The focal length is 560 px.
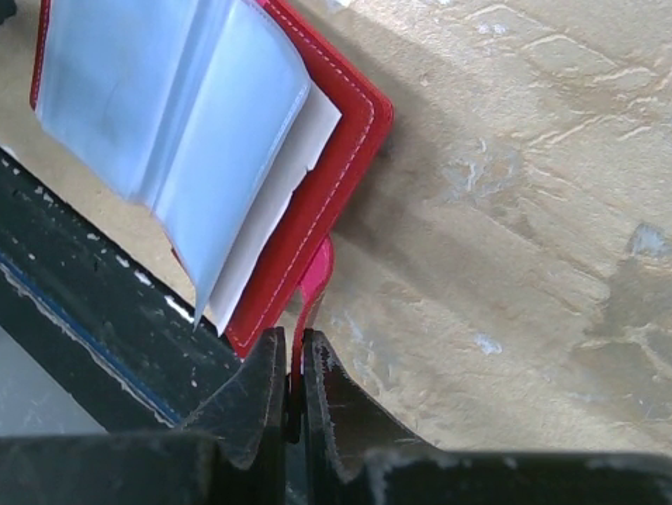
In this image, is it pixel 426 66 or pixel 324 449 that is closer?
pixel 324 449

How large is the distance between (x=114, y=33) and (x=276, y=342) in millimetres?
131

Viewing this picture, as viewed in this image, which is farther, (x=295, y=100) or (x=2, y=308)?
(x=2, y=308)

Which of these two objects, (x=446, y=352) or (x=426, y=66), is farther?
(x=446, y=352)

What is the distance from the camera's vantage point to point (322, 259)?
164 millimetres

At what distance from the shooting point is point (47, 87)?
21.9cm

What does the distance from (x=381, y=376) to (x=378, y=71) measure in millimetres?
103

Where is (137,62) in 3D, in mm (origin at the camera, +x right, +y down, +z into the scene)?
(-69, -65, 189)

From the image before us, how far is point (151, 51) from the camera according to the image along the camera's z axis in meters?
0.184

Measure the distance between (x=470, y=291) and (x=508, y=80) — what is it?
61 mm

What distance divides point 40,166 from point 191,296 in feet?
0.337

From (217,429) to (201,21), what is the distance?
0.135 m

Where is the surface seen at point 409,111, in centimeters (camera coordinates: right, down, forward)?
(2.1, -4.0, 16.1)

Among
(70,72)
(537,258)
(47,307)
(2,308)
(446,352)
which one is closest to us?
(537,258)

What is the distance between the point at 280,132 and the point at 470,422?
0.113m

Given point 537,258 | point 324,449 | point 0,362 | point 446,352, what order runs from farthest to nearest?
point 0,362 → point 446,352 → point 537,258 → point 324,449

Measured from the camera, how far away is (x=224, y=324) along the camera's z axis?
0.617 ft

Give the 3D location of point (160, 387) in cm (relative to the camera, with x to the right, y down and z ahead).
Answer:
(-8.5, 6.6, 26.2)

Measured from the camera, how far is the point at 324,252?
0.164m

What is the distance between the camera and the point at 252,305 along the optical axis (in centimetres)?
18.0

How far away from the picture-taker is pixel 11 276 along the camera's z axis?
0.958 ft

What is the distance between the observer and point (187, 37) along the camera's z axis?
0.572ft

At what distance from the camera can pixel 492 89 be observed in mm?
148
